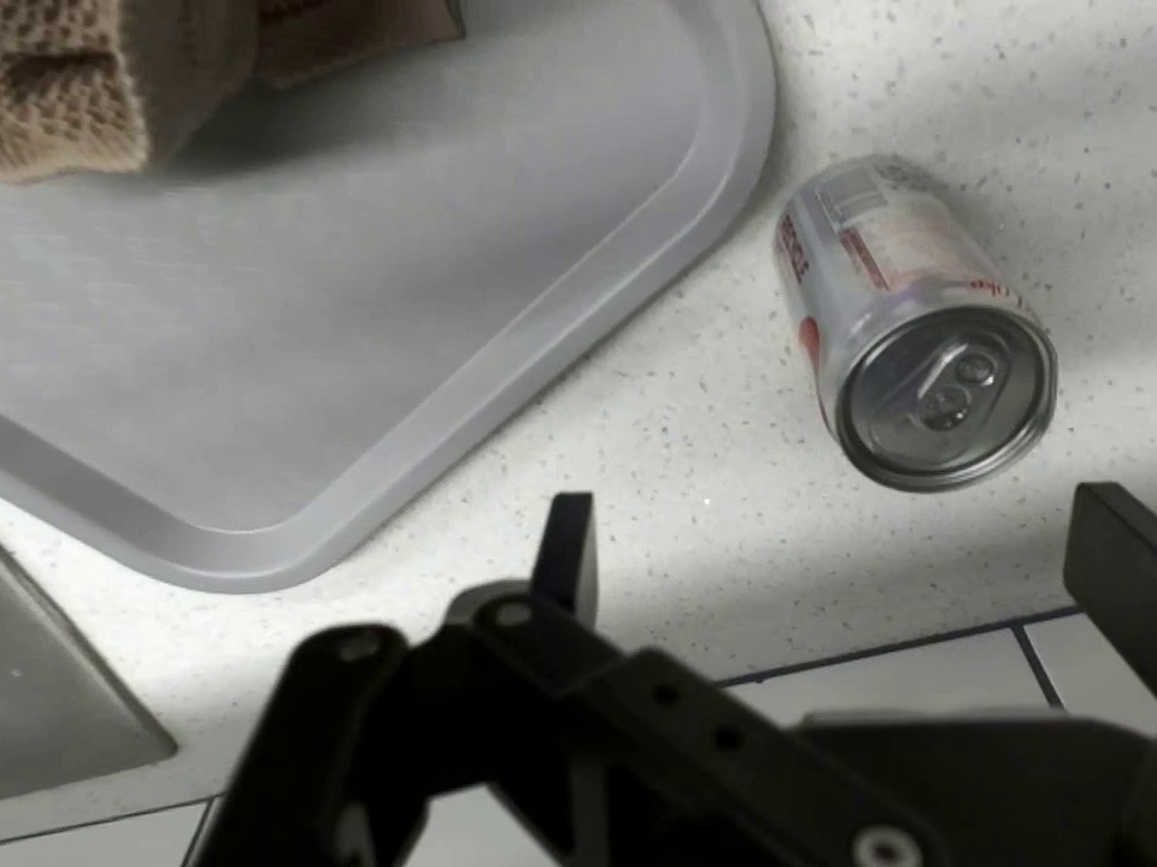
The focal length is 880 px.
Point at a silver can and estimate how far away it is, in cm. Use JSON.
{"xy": [899, 312], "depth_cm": 20.1}
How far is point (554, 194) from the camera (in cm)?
28.0
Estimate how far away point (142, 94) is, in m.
0.19
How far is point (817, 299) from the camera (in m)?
0.23
